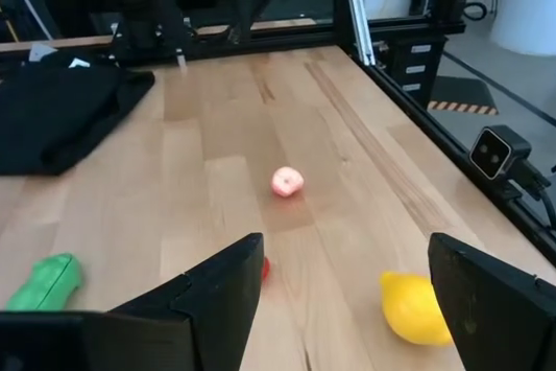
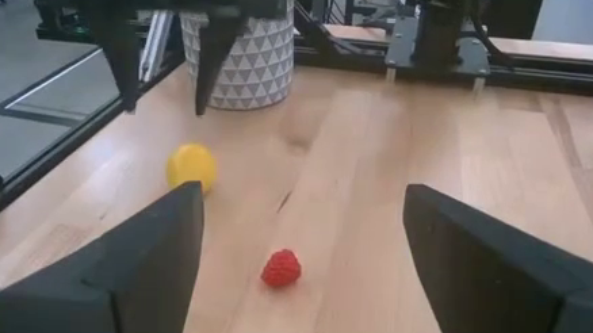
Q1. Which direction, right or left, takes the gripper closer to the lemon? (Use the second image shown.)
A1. Left.

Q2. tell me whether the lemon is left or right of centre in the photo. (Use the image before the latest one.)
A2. Right.

